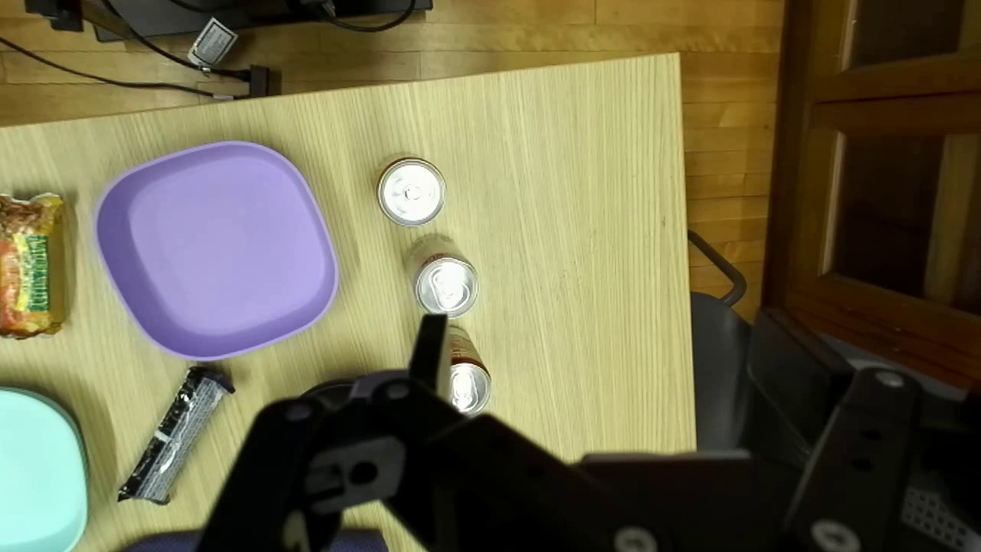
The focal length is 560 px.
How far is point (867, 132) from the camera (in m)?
1.141
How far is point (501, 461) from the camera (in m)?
0.086
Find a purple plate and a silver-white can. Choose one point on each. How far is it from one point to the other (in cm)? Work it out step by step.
Purple plate: pixel (216, 248), depth ≈ 51.9 cm
Silver-white can: pixel (410, 181), depth ≈ 44.7 cm
Gap across the image ≈ 19.7 cm
Depth gap = 51.9 - 44.7 = 7.2 cm
Distance = √(gap across the image² + depth gap²) = √(19.7² + 7.2²) = 21.0 cm
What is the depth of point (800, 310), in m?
1.355
